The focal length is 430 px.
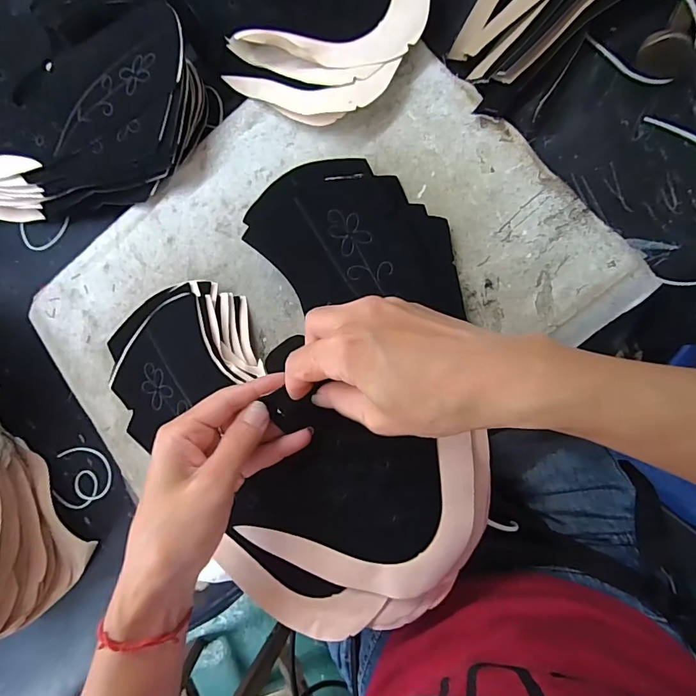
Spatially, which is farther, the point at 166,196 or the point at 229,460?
the point at 166,196

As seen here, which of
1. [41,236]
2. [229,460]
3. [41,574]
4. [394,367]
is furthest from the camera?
[41,236]

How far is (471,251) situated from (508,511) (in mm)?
232

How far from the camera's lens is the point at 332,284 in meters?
0.296

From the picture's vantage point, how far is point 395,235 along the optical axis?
0.295m

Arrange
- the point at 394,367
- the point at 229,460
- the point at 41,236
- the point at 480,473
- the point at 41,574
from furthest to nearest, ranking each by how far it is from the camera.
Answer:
the point at 41,236, the point at 41,574, the point at 480,473, the point at 229,460, the point at 394,367

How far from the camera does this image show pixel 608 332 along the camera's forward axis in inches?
14.05

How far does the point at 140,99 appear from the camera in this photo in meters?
0.342

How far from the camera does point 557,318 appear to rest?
291mm

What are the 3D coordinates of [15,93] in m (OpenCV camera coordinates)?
(-0.294, -0.225, 0.379)

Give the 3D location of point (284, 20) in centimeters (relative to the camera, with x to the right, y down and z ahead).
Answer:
(-4.6, -24.1, 31.6)

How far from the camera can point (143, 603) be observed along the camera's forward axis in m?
0.227

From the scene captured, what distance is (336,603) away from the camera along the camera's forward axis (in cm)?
29.8

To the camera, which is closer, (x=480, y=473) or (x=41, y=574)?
(x=480, y=473)

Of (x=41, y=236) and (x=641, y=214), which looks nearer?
(x=641, y=214)

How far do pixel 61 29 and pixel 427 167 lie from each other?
34.0 centimetres

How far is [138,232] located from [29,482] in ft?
0.812

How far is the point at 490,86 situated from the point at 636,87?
107 mm

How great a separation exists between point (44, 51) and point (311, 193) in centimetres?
28.4

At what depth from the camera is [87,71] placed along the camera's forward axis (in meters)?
0.361

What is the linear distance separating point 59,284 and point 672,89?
514 millimetres

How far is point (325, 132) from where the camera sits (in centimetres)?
34.1

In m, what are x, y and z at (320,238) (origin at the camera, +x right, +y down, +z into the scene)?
(-0.019, -0.076, 0.300)
